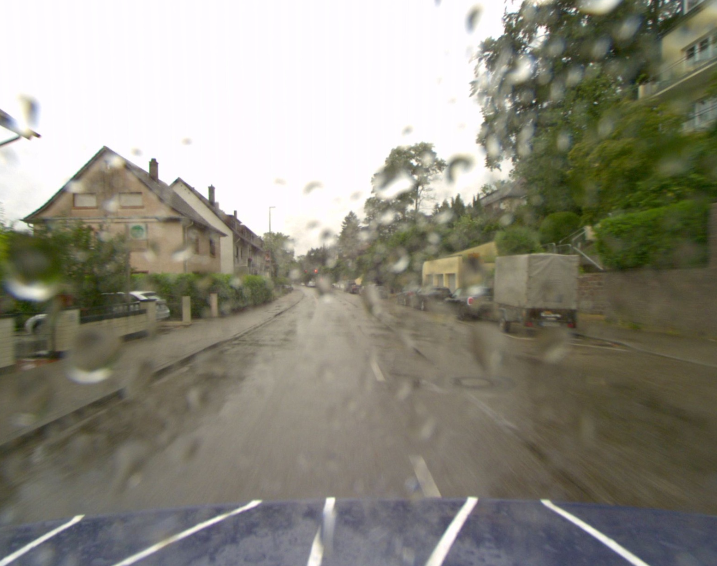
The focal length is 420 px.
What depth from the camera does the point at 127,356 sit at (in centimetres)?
955

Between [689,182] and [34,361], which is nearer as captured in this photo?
[34,361]

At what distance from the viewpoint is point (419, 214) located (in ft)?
201

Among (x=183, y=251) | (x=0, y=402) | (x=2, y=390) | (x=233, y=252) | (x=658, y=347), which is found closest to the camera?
(x=0, y=402)

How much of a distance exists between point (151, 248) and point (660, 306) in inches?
1070

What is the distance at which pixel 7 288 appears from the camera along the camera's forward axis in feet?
22.4

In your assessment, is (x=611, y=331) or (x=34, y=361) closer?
(x=34, y=361)

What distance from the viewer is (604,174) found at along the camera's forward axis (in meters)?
16.5

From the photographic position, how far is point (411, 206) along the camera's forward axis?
199ft

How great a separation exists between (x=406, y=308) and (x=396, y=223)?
36.0 metres

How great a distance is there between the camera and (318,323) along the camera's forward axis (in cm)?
1763

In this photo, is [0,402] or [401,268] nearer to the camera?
[0,402]

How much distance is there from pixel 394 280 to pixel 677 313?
44.8 metres

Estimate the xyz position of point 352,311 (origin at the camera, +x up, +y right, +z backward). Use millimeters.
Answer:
(-1768, -524, -25587)

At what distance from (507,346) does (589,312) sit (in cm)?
876

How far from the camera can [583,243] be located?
928 inches

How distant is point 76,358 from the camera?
28.8 ft

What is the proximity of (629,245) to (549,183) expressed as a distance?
14.3 m

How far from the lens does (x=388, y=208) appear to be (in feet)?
206

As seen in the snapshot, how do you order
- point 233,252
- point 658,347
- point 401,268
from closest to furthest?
point 658,347
point 233,252
point 401,268

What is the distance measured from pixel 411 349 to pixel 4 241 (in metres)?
8.93

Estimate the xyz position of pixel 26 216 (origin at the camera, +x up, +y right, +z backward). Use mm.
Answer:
(4419, -22093, -26430)

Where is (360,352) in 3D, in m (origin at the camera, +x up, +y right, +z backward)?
(-1.72, 0.00, -10.35)
